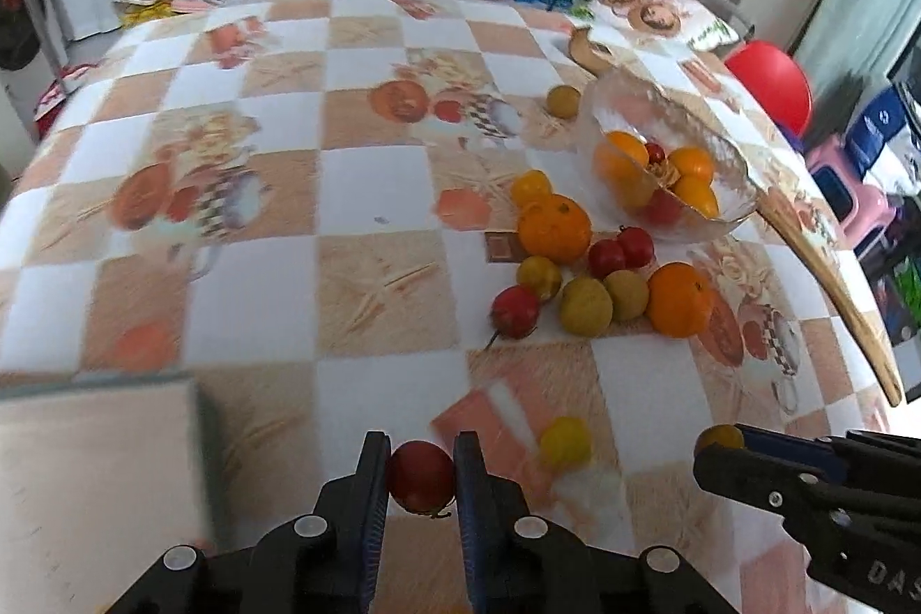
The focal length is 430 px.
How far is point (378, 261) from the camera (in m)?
0.20
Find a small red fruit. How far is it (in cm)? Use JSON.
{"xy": [606, 255], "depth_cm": 19.7}
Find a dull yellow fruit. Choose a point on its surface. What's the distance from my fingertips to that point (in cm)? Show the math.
Where the fingertips would meet: at (421, 446), depth ≈ 13.1 cm
Dull yellow fruit: at (586, 302), depth ≈ 17.8 cm
Ahead = object depth − fingertip depth = 17.8 − 13.1 = 4.7 cm
Right of the fingertips ≈ 7.2 cm
Down from the fingertips ≈ -4.9 cm
Distance = √(ahead² + right² + down²) = √(4.7² + 7.2² + (-4.9)²) = 9.9 cm
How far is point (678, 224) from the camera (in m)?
0.19
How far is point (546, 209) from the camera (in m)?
0.19
